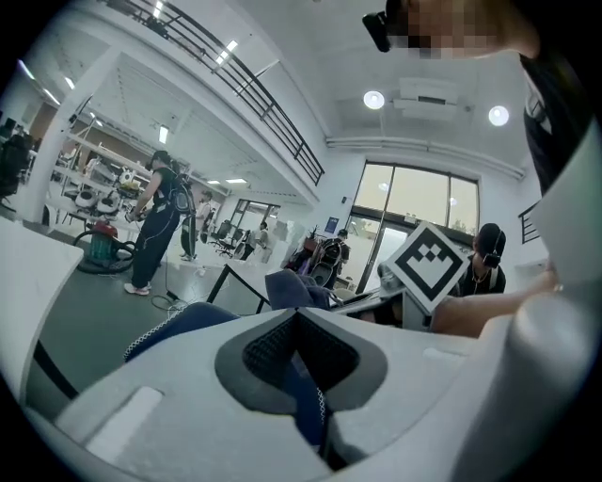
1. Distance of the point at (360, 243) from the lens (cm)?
approx. 379.5 cm
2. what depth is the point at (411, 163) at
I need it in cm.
approx. 339.7 cm
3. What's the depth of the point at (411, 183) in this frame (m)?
approx. 3.405 m
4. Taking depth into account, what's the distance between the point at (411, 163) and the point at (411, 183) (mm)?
approx. 697 mm
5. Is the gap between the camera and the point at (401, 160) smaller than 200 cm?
no
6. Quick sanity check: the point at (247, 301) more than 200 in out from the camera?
no
